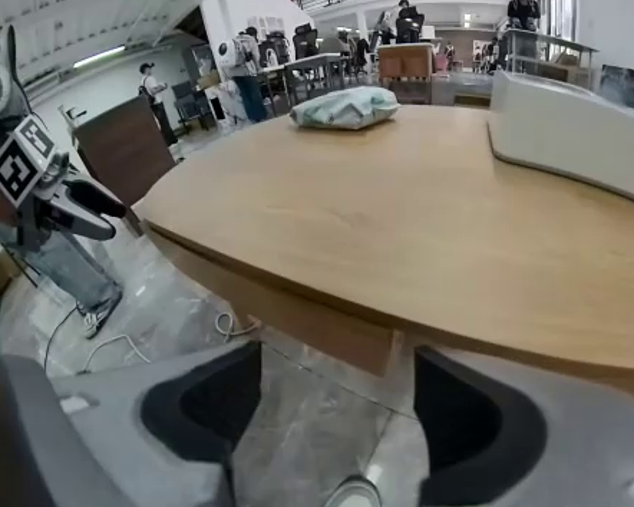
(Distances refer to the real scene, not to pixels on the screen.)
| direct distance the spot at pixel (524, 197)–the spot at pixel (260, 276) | 22 centimetres |
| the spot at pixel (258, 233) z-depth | 16 centimetres |
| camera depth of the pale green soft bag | 29 centimetres |
